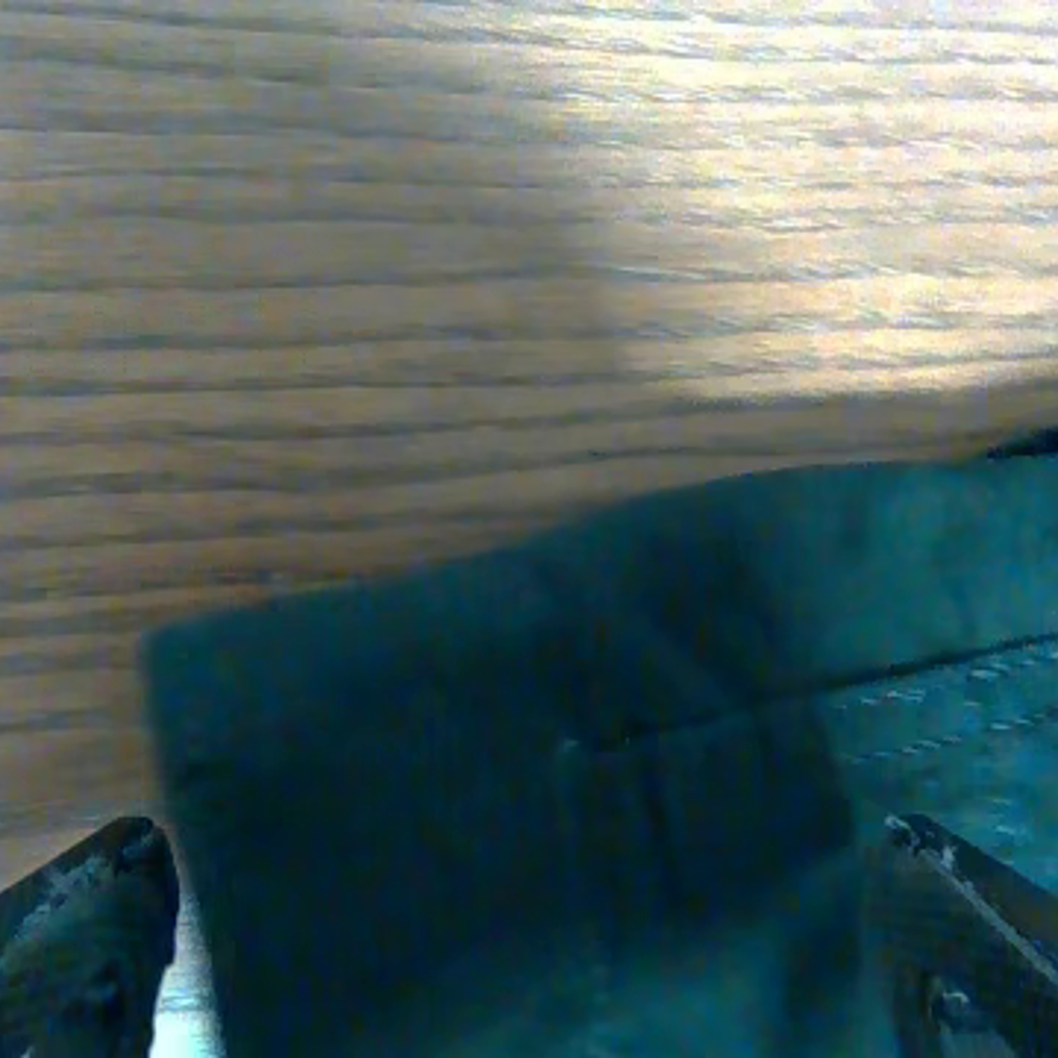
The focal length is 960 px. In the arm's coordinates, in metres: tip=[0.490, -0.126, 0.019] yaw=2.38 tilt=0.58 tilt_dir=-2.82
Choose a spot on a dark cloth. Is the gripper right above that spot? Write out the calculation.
Dark cloth: pixel (539, 762)
Spot straight below the gripper: (472, 824)
Error right in the picture ≈ 0.007 m
Error up in the picture ≈ 0.007 m
Picture right, in the arm's axes = (cos(yaw), sin(yaw)) = (cos(2.38), sin(2.38)) = (-0.724, 0.690)
Picture up, in the arm's axes = (-sin(yaw), cos(yaw)) = (-0.690, -0.724)
Move = error right × picture right + error up × picture up = 0.007 × (-0.724, 0.690) + 0.007 × (-0.690, -0.724) = (-0.010, 0.000) m
Goal = tip + move = (0.490, -0.126) + (-0.010, 0.000) = (0.480, -0.126) m
Distance to move = √((-0.010)² + 0.000²) = 0.010 m
Lined up (within 0.02 m)? 0.010 < 0.02, so yes
